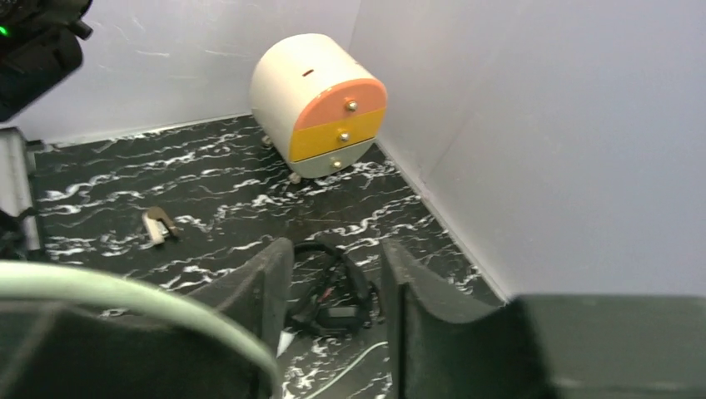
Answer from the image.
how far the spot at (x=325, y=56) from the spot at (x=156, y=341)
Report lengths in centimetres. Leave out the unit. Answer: 66.9
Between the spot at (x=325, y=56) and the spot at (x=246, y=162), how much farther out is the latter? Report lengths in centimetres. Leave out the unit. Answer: 12.8
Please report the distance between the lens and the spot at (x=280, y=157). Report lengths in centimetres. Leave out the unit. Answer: 82.6
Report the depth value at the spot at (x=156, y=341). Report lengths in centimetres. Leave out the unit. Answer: 6.2
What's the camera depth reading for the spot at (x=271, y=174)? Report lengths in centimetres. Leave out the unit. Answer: 78.9
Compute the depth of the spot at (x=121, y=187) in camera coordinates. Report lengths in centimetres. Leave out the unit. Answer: 67.8
